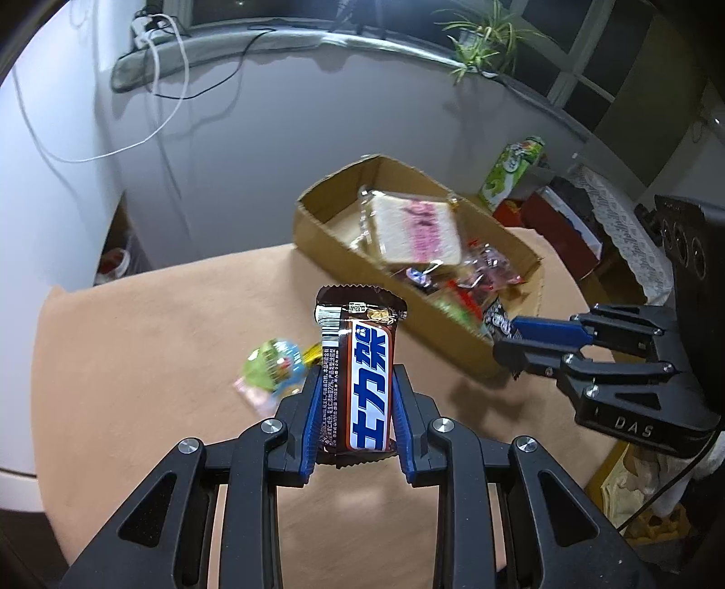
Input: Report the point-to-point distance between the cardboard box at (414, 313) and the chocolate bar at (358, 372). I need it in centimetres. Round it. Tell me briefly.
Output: My estimate is 15 cm.
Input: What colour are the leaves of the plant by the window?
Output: Green
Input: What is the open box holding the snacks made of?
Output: Cardboard
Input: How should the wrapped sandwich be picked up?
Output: Grip it gently by its sides so the soft bread isn't squashed.
